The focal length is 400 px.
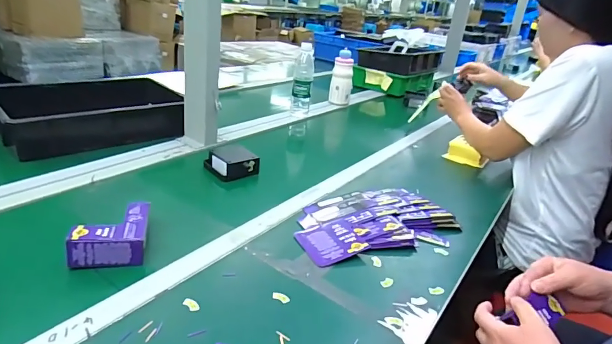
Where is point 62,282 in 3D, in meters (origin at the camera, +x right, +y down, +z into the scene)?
(-0.326, 0.148, 0.537)

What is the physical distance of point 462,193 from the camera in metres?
1.019

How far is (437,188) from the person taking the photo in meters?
1.069

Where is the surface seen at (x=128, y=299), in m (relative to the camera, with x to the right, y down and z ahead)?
(-0.225, 0.161, 0.508)

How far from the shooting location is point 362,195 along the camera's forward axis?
790 millimetres

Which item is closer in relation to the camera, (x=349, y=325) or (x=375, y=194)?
(x=349, y=325)

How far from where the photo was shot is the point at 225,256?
23.77 inches

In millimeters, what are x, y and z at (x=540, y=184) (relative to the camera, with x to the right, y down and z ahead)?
(542, 30, 928)

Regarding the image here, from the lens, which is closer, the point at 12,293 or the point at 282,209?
the point at 12,293

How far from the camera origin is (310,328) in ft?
1.640

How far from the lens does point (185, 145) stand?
3.130 ft

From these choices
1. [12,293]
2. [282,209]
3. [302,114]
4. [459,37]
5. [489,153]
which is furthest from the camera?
[459,37]

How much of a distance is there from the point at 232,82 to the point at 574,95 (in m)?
1.199

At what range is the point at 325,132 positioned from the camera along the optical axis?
1.388 meters

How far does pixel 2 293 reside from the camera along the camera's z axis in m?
0.485

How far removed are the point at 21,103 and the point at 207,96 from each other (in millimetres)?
432

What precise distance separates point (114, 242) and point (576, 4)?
0.994 m

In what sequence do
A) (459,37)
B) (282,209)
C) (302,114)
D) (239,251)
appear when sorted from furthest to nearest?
(459,37), (302,114), (282,209), (239,251)

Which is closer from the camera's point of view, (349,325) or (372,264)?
(349,325)

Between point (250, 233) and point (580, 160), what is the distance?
0.728 metres

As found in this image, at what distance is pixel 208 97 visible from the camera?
3.017ft

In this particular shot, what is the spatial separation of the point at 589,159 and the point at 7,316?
1.062 meters

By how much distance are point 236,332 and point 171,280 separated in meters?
0.126
